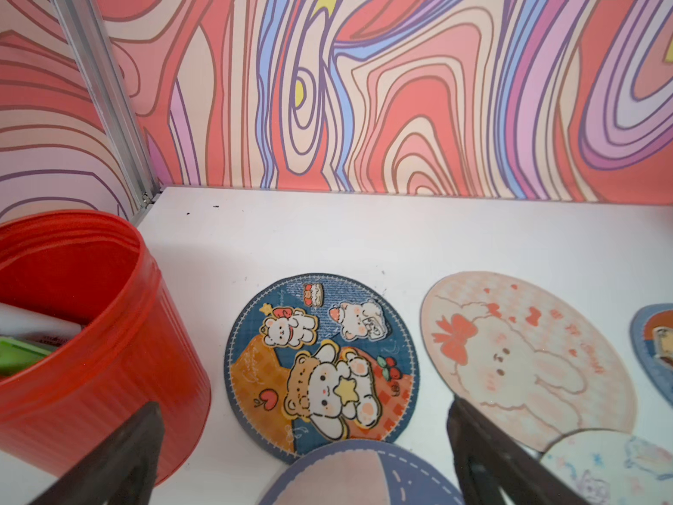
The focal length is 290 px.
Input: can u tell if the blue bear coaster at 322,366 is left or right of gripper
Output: right
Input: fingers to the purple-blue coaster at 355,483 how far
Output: 15cm
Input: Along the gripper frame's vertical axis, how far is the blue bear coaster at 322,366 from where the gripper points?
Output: down 12cm
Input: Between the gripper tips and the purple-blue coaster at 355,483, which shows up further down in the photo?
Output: the purple-blue coaster at 355,483
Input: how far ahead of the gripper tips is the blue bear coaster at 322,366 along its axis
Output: 13cm
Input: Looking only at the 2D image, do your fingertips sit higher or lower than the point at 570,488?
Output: higher
